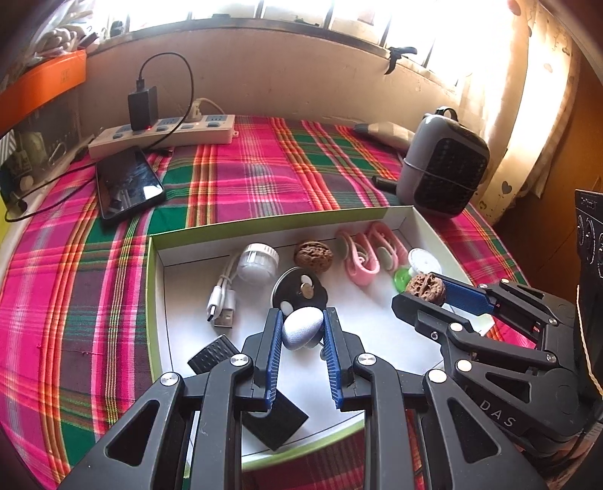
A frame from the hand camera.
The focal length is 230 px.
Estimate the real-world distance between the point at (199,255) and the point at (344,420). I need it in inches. 6.1 in
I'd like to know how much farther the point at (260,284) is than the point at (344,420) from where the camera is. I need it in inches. 1.6 in
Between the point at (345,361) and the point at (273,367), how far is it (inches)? 1.1 in
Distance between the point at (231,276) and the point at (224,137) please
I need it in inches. 9.3 in
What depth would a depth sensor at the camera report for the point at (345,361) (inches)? 3.1 in
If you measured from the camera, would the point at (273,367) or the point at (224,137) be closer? The point at (273,367)
